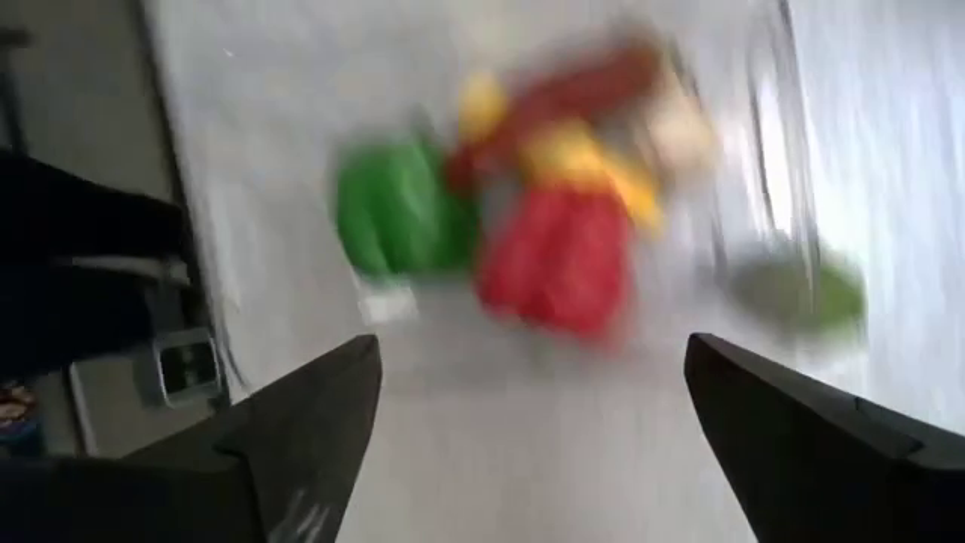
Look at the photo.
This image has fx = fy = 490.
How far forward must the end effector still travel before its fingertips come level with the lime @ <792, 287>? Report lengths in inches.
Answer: 5.5 in forward.
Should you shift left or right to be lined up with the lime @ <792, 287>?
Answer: I'm going with right.
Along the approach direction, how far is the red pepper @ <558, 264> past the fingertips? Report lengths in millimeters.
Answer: 94 mm in the pointing direction.
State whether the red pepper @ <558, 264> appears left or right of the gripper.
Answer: That's right.
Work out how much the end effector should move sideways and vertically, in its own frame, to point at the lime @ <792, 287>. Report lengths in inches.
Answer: Go 5.8 in right and 1.6 in down.
